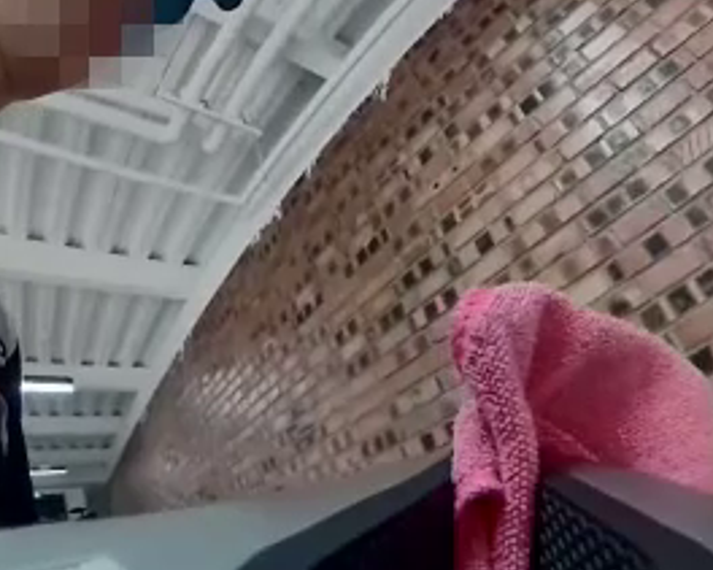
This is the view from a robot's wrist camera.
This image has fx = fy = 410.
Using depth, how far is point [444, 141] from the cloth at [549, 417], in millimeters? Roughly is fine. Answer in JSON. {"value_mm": 1158}
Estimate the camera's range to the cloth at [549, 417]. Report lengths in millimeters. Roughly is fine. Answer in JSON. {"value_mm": 101}
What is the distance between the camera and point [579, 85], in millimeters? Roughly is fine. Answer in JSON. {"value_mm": 808}
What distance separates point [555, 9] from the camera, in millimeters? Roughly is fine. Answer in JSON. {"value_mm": 878}
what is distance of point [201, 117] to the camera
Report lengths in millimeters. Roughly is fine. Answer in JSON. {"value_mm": 1643}
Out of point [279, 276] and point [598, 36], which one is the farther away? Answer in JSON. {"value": "point [279, 276]"}
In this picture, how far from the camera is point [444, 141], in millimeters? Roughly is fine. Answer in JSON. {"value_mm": 1146}
